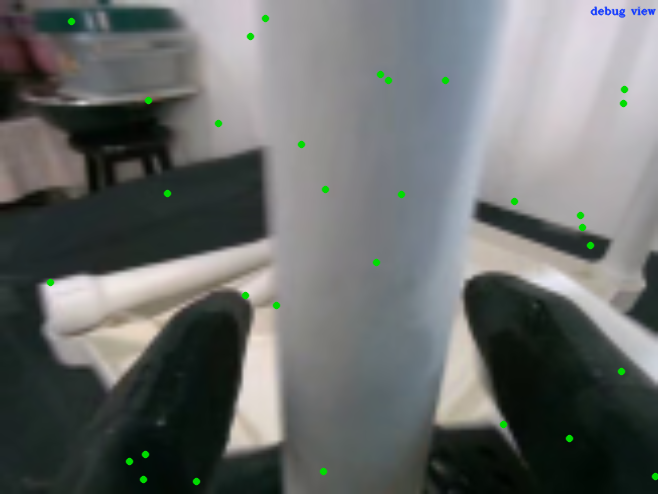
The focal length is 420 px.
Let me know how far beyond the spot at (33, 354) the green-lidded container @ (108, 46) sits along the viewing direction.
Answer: roughly 0.518 m
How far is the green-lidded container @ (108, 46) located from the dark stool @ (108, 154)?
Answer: roughly 0.235 m
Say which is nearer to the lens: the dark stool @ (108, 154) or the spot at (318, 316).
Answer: the spot at (318, 316)
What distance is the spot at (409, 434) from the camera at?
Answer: roughly 0.080 m
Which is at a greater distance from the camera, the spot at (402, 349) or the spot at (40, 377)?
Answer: the spot at (40, 377)
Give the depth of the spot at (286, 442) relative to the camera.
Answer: roughly 0.091 m
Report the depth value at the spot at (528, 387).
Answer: roughly 0.072 m
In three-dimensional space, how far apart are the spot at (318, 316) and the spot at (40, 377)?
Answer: roughly 0.388 m
